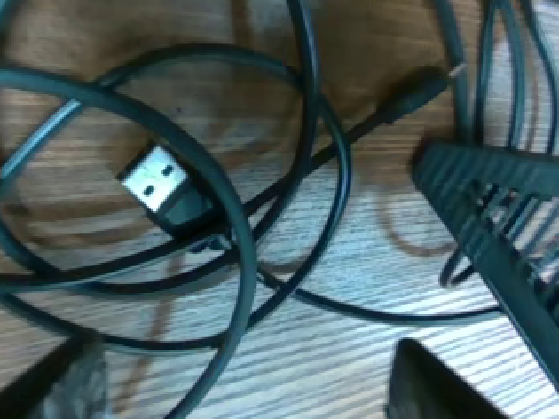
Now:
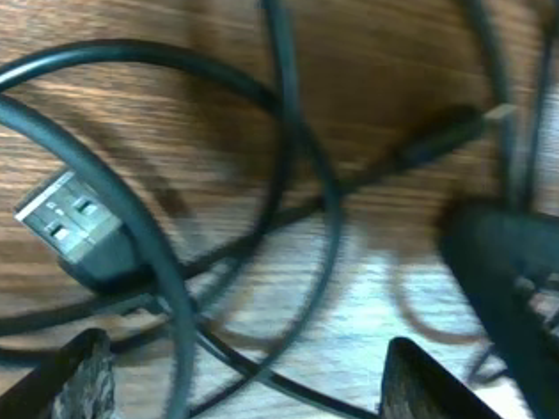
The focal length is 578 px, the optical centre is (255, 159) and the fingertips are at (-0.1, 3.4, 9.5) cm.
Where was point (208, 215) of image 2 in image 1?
[247, 170]
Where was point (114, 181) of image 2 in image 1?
[197, 150]
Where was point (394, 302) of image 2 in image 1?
[382, 226]
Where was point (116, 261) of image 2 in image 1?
[188, 212]
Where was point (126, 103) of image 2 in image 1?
[192, 89]
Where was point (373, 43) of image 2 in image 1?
[362, 26]
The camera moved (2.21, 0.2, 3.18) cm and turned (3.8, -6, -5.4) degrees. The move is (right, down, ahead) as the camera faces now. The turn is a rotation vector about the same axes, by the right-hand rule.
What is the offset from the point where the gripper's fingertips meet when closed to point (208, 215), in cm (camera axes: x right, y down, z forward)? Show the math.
Same point in image 1: (247, 170)
Lens distortion: small
Without the rotation = (247, 170) rotated by (-3.8, 6, 5.4) degrees = (305, 211)
Shift in x = 305 - 208 = 97 px
Pixels from centre = 305 - 255 = 50 px
Depth = (focal length × move right - pixels from centre × move ahead) / shift = (578 × 2.21 - 50 × 3.18) / 97 = (1277.38 - 159) / 97 = 1118.38 / 97 = 11.5 cm
Right of the camera = (x - centre x) × depth / focal length = (208 - 255) × 11.5 / 578 = -0.9 cm
Down from the camera = (y - centre y) × depth / focal length = (215 - 159) × 11.5 / 578 = 1.1 cm
Offset = (right, down, depth) - fingertips = (-0.9, 1.1, 11.5) - (-0.1, 3.4, 9.5) = (-0.8, -2.3, 2.0) cm
Would closing now pinch that exact spot? no
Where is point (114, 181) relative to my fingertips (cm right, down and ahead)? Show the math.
Same point in image 1: (197, 150)
Lens distortion: small
Without the rotation = (197, 150) rotated by (-3.8, 6, 5.4) degrees = (257, 186)
Shift in x = 257 - 114 = 143 px
Pixels from centre = 257 - 255 = 2 px
Depth = (focal length × move right - pixels from centre × move ahead) / shift = (578 × 2.21 - 2 × 3.18) / 143 = (1277.38 - 6.36) / 143 = 1271.02 / 143 = 8.9 cm
Right of the camera = (x - centre x) × depth / focal length = (114 - 255) × 8.9 / 578 = -2.2 cm
Down from the camera = (y - centre y) × depth / focal length = (181 - 159) × 8.9 / 578 = 0.3 cm
Offset = (right, down, depth) - fingertips = (-2.2, 0.3, 8.9) - (-0.1, 3.4, 9.5) = (-2.1, -3.1, -0.6) cm
Would closing now pinch that exact spot? no
